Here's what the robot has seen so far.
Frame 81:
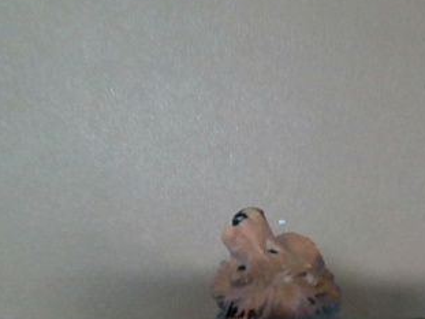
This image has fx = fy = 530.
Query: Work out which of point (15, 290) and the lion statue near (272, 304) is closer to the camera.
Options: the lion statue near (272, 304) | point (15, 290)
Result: the lion statue near (272, 304)
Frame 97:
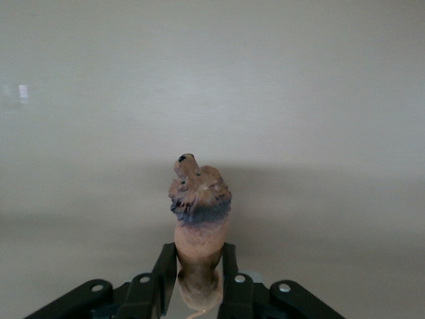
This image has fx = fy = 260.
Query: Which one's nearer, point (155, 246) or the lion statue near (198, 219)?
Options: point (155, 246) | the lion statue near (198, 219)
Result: the lion statue near (198, 219)
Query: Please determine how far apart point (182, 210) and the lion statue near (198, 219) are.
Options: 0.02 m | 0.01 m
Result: 0.01 m
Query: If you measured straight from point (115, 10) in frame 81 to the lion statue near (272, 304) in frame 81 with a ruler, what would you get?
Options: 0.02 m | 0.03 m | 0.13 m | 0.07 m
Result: 0.13 m
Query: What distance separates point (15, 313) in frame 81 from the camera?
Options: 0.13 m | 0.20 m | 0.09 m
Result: 0.20 m
